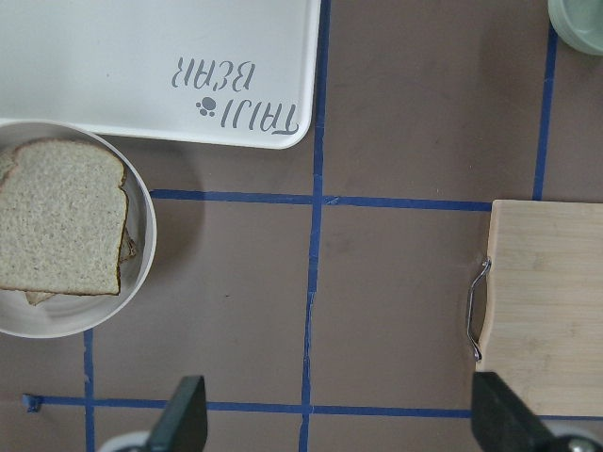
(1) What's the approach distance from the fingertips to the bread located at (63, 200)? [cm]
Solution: 24 centimetres.
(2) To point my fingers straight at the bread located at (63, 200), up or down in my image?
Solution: Up.
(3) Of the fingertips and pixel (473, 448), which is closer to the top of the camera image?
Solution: The fingertips are nearer the top of the camera image than pixel (473, 448).
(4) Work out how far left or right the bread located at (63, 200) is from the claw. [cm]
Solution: About 23 centimetres to the left.
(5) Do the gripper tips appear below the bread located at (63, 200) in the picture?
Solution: Yes.
